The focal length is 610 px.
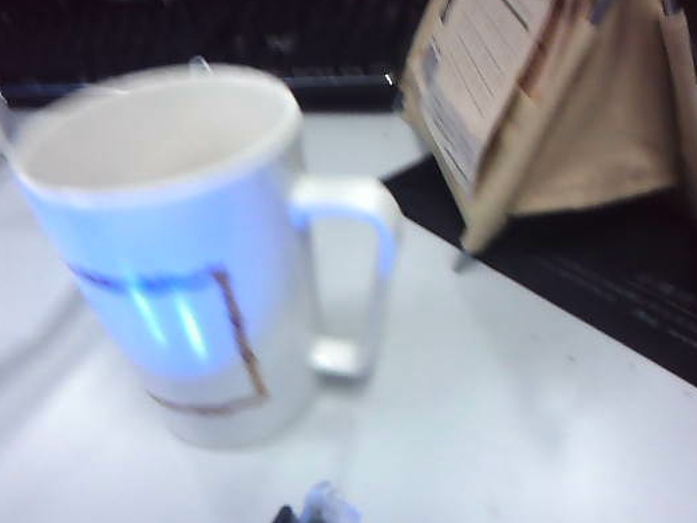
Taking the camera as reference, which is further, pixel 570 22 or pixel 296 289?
pixel 570 22

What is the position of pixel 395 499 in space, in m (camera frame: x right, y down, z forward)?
(0.016, 0.083, 0.210)

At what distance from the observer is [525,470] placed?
0.701ft

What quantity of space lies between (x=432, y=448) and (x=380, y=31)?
1.056 feet

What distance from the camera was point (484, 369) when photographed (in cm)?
25.1

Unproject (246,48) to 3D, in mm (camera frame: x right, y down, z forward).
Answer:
(-76, -160, 465)

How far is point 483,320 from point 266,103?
0.139m

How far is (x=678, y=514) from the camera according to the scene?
19.5cm

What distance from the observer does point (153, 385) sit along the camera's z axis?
0.215 meters

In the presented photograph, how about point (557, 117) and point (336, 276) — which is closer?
point (557, 117)

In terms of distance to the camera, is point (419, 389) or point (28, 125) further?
point (28, 125)

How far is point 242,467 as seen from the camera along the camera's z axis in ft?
0.742

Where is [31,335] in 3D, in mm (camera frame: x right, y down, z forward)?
(-153, 36, 296)

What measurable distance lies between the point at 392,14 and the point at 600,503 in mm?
372

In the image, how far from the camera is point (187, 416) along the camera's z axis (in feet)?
0.726

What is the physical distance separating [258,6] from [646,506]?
45.6 cm

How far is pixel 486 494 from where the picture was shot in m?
0.208

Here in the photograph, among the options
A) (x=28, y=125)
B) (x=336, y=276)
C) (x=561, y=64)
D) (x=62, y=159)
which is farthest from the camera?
(x=28, y=125)

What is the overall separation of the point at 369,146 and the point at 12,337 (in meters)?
0.239

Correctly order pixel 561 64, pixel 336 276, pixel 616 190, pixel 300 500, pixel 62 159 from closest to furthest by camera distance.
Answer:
pixel 62 159 → pixel 300 500 → pixel 561 64 → pixel 616 190 → pixel 336 276

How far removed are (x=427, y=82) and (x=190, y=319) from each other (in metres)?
0.260

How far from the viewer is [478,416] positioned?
9.18 inches

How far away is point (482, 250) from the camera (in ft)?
1.019
